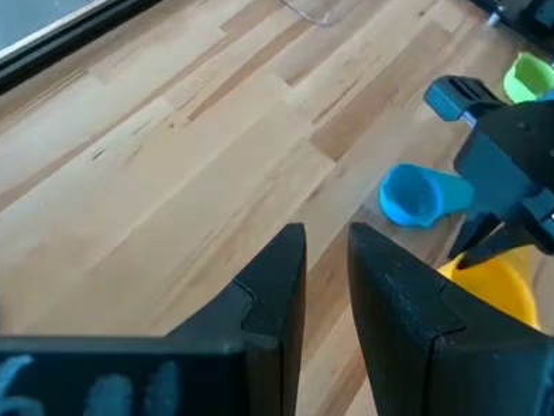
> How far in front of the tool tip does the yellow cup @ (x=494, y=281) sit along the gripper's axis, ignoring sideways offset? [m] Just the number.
0.203
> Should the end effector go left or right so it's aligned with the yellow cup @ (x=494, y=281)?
right
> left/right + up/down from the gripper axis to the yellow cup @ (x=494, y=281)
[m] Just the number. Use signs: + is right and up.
[0.147, -0.148]
